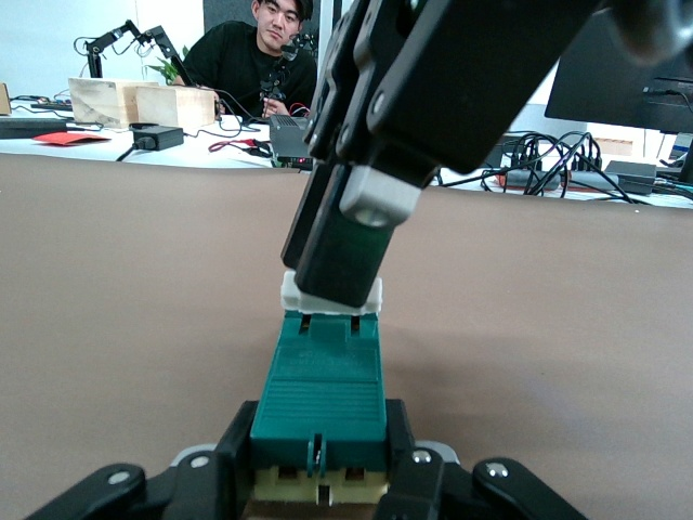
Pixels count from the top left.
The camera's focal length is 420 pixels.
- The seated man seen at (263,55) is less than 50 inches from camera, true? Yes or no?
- no
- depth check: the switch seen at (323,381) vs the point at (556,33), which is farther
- Looking at the switch seen at (323,381) and the point at (556,33), the one further back is the switch seen at (323,381).
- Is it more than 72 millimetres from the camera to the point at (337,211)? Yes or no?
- yes
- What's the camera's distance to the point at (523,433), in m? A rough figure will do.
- The range from the camera to the point at (523,433) is 0.17 metres.
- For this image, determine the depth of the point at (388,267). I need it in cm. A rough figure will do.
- The distance between the lens and the point at (388,267) is 32 centimetres.
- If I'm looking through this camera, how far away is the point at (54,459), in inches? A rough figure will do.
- The camera sees the point at (54,459) at a depth of 6 inches.
